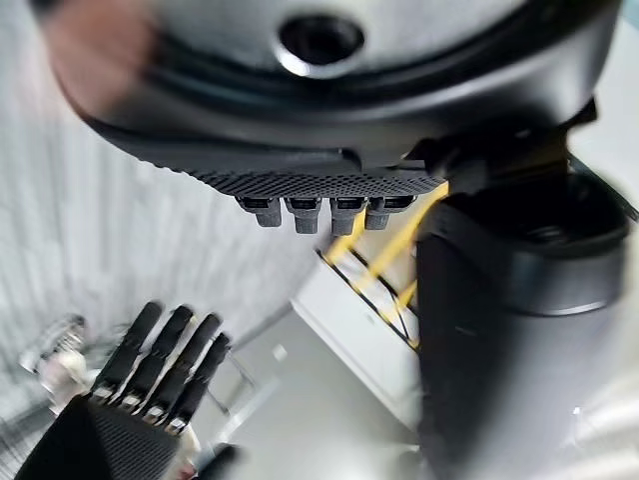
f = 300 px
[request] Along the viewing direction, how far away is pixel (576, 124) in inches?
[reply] 2.0 inches
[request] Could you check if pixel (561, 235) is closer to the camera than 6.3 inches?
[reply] yes
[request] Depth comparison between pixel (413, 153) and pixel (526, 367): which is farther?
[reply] pixel (526, 367)
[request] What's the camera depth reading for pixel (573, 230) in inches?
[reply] 2.6 inches
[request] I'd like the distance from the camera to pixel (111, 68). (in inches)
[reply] 1.8 inches
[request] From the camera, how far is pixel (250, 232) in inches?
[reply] 61.7 inches
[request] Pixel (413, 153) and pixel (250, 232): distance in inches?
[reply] 62.1 inches
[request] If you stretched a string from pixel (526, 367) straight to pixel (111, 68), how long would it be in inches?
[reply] 4.4 inches
